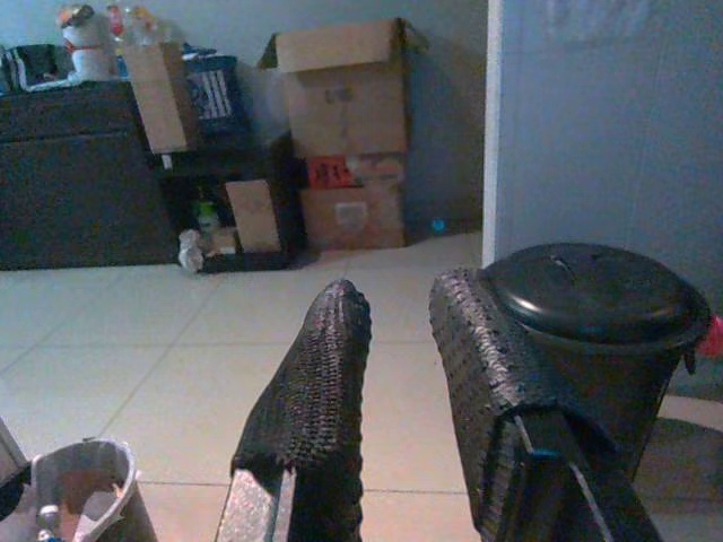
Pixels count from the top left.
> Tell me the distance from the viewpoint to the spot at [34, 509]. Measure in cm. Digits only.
78.5
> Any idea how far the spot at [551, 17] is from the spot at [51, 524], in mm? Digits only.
1316
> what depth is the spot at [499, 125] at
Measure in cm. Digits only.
102.5
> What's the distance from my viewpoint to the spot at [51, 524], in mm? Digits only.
783
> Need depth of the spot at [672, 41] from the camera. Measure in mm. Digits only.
920
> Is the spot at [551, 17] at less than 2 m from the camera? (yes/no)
yes
